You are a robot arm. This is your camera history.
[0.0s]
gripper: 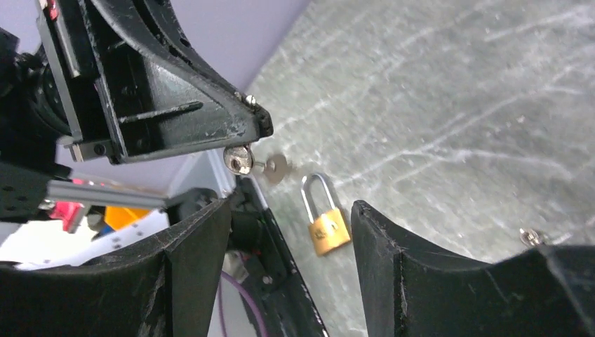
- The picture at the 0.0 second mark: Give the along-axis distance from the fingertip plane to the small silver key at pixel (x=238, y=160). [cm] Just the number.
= 2.7
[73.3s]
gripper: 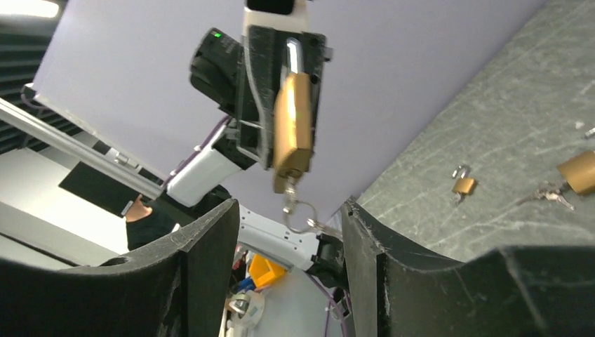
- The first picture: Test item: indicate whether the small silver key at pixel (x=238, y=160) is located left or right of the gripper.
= left
